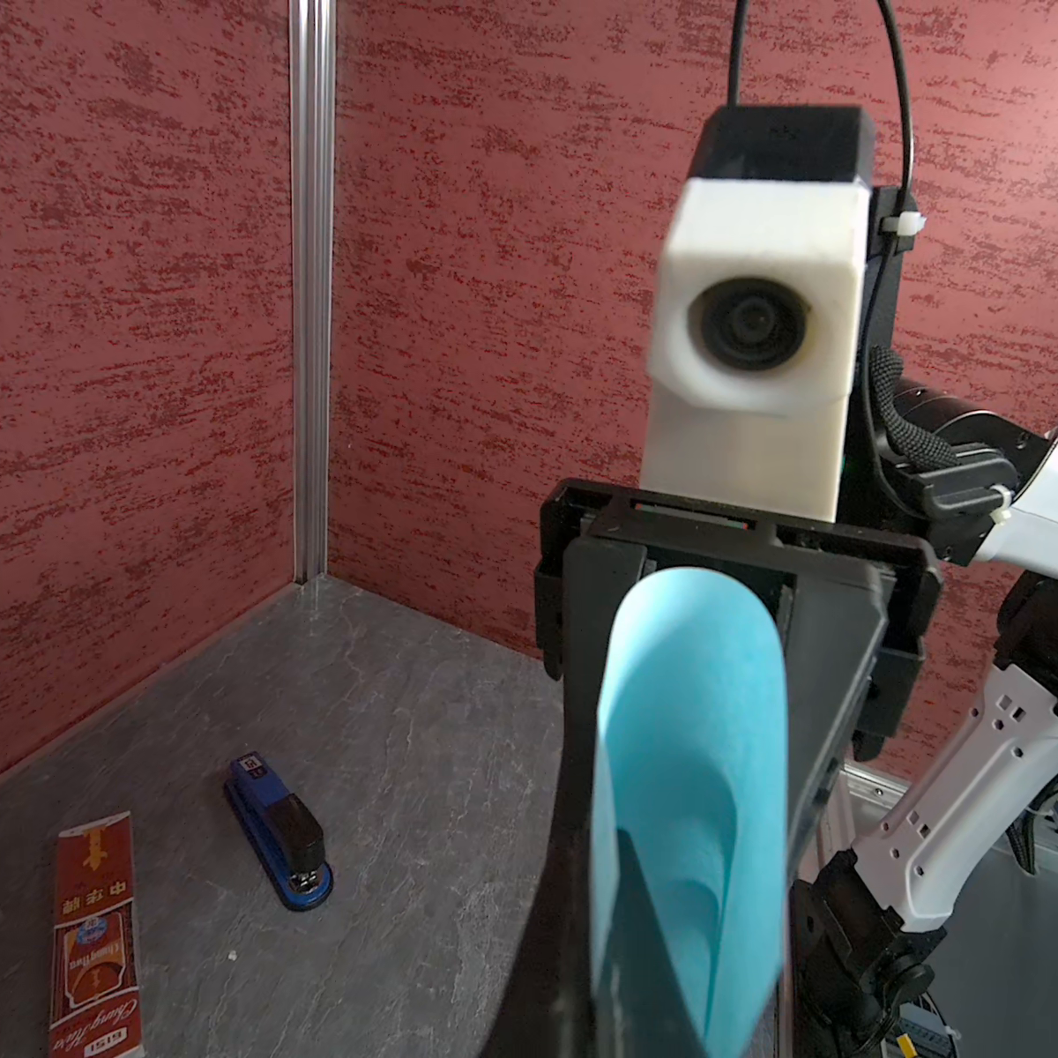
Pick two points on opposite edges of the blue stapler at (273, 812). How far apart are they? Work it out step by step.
True size ≈ 15.0 cm
Opposite edges: (243, 754), (321, 902)
Apparent size = √((321 − 243)² + (902 − 754)²) = 167 px
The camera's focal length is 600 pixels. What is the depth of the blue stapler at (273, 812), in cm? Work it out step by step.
Depth = focal length × true size / apparent size = 600 × 15.0 / 167 = 53.9 cm
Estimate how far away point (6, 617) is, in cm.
53.5
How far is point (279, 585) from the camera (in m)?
0.886
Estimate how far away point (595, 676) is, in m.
0.129
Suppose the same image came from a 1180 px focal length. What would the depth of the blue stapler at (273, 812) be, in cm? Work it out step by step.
Depth = focal length × true size / apparent size = 1180 × 15.0 / 167 = 106.0 cm
